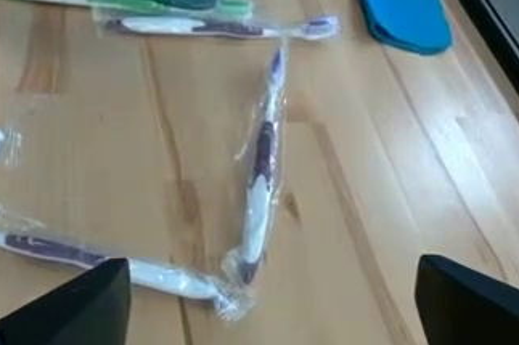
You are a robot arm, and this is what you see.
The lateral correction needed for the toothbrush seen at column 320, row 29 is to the right.
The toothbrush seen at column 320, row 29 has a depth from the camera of 42.3 cm.
